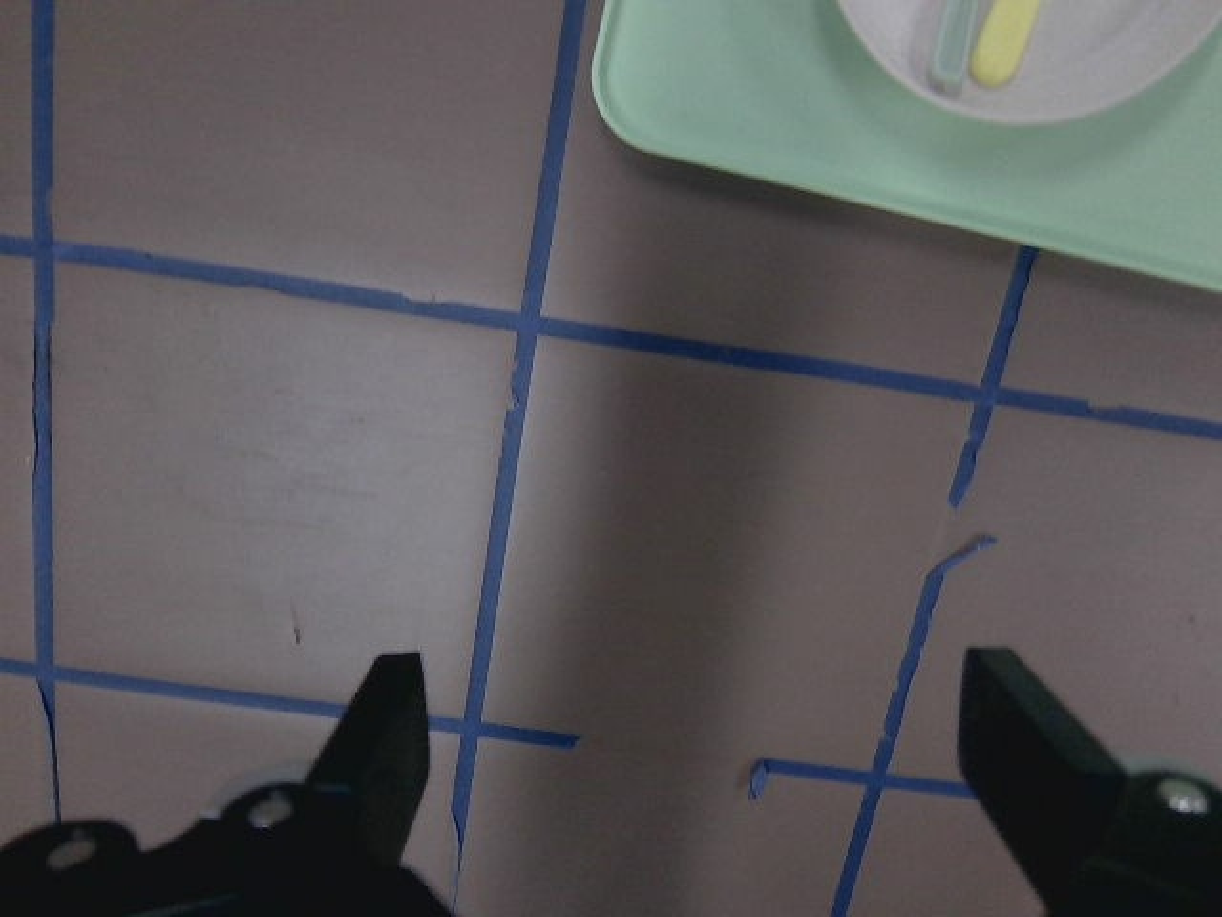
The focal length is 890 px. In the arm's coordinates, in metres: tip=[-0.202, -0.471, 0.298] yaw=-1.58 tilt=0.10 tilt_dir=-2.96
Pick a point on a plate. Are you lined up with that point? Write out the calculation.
Plate: at (1096, 52)
Where the gripper would land: (650, 351)
Error right in the picture ~ 0.201 m
Error up in the picture ~ 0.134 m
Picture right, in the arm's axes = (cos(yaw), sin(yaw)) = (cos(-1.58), sin(-1.58)) = (-0.009, -1.000)
Picture up, in the arm's axes = (-sin(yaw), cos(yaw)) = (1.000, -0.009)
Move = error right * picture right + error up * picture up = 0.201 * (-0.009, -1.000) + 0.134 * (1.000, -0.009) = (0.132, -0.202) m
Target = tip + move = (-0.202, -0.471) + (0.132, -0.202) = (-0.070, -0.673) m
Length of the move = sqrt(0.132**2 + (-0.202)**2) = 0.241 m
Lined up (within 0.02 m)? 0.241 >= 0.02, so no
